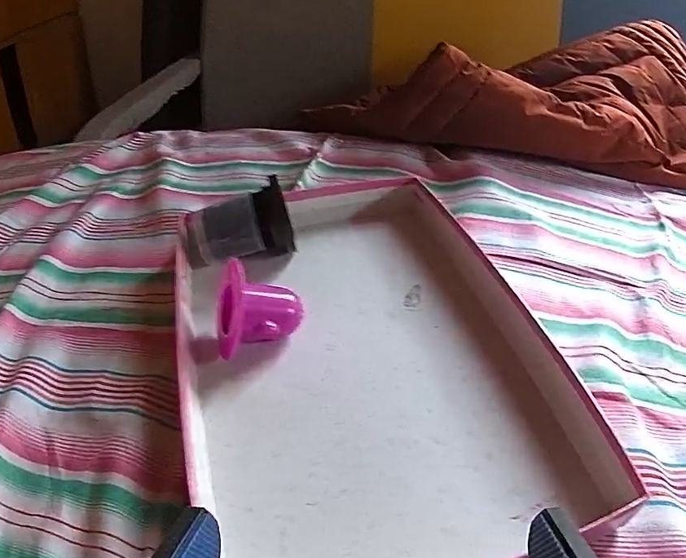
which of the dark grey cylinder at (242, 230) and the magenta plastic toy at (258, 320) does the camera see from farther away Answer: Looks like the dark grey cylinder.
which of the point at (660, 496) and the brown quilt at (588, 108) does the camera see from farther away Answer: Looks like the brown quilt at (588, 108).
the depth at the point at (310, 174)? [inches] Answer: I'd say 18.4 in.
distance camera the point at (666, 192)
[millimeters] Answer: Roughly 493 mm.
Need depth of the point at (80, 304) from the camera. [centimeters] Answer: Looks like 34.0 cm.
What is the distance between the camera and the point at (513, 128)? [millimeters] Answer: Roughly 480 mm.
